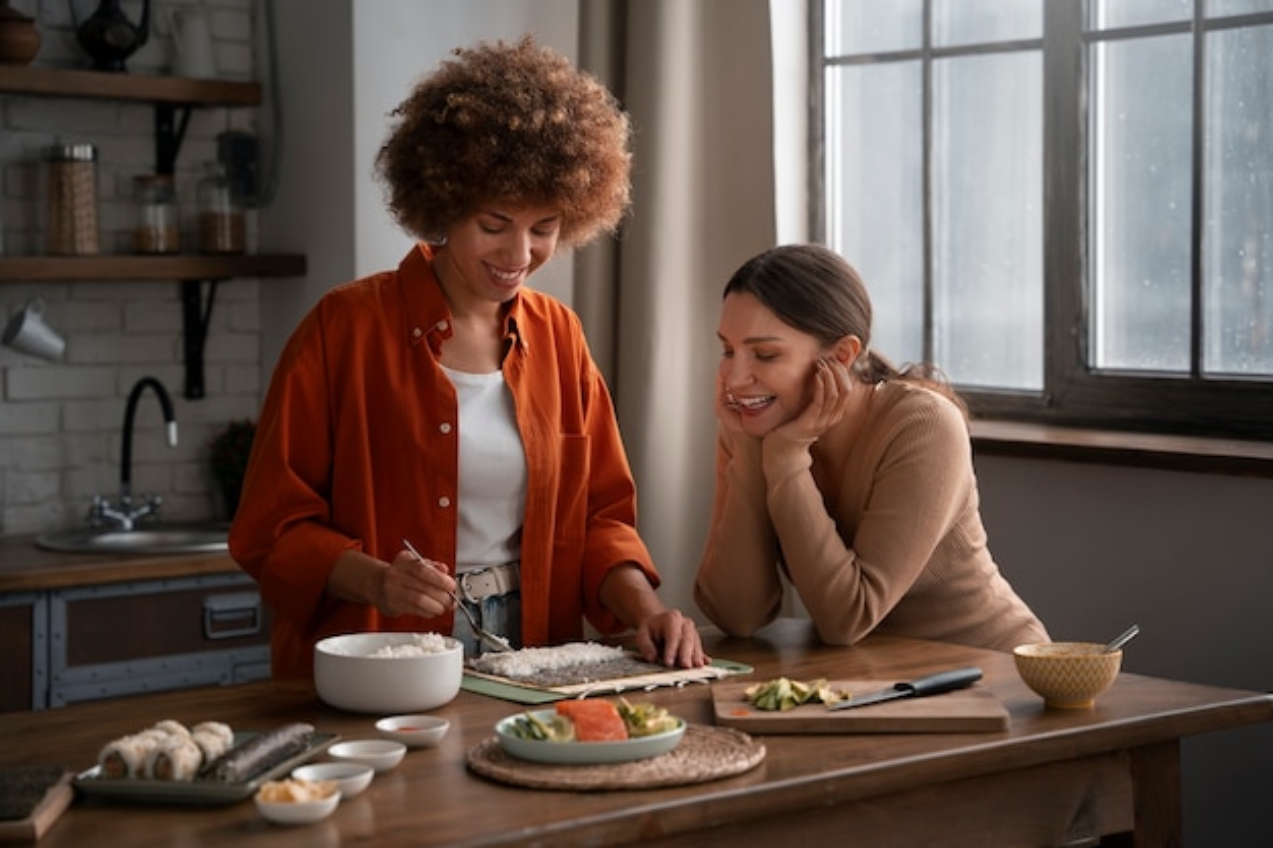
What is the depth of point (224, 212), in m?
4.324
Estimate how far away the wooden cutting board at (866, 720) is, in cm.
204.7
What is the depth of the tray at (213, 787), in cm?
176.9
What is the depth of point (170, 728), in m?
1.852
